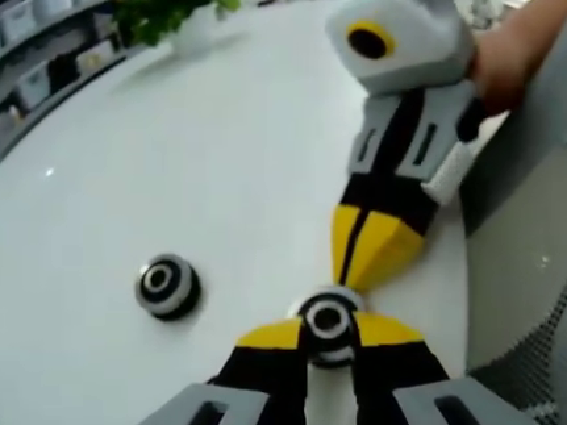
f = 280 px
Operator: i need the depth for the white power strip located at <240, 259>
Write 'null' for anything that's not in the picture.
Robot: null
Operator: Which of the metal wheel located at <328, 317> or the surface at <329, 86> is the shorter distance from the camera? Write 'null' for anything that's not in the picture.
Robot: Going with the metal wheel located at <328, 317>.
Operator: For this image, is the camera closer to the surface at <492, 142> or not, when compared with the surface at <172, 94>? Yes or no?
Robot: Yes.
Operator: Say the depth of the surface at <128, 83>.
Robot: Somewhere near 615 mm.
